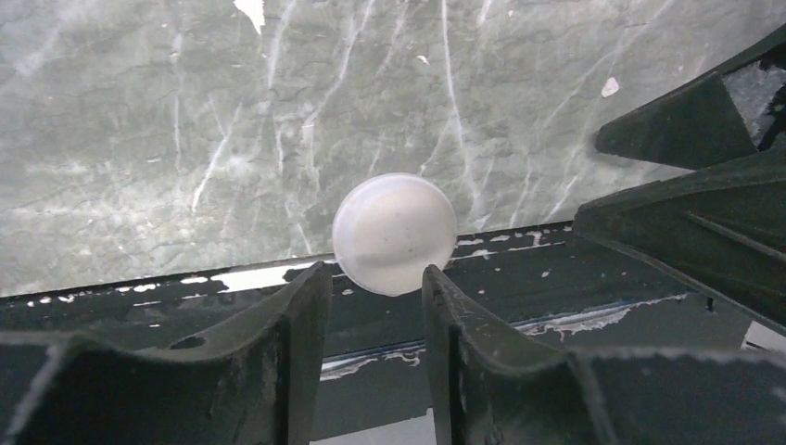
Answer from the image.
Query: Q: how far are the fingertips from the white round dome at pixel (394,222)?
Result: 4.3 centimeters
